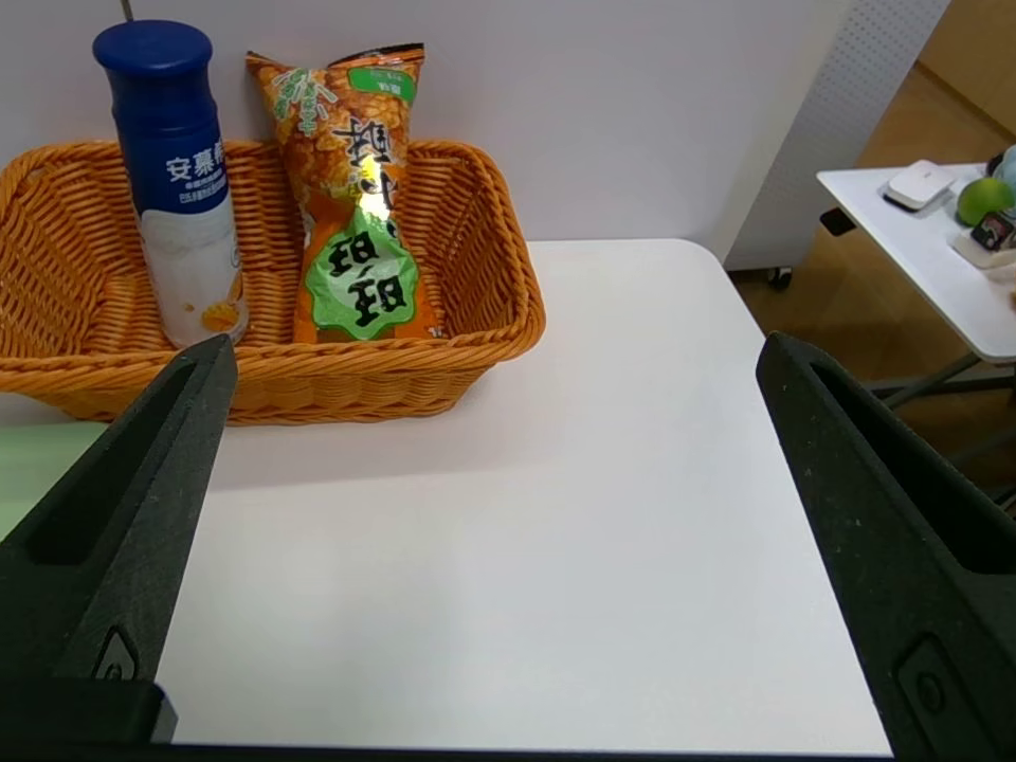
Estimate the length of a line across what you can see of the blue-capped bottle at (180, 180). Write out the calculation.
Actual span ≈ 4.5 cm
Edges: (132, 193), (225, 170)
Span in the image = √((225 − 132)² + (193 − 170)²) = 96 px
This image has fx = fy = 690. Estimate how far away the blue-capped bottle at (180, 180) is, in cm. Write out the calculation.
Distance from the camera = focal length × actual span ÷ span in the image = 690 × 4.5 ÷ 96 = 32.3 cm
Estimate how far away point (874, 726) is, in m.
0.307
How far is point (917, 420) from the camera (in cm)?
145.1
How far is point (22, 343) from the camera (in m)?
0.366
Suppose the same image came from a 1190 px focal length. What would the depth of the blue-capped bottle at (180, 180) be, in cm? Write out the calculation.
Distance from the camera = focal length × actual span ÷ span in the image = 1190 × 4.5 ÷ 96 = 55.8 cm
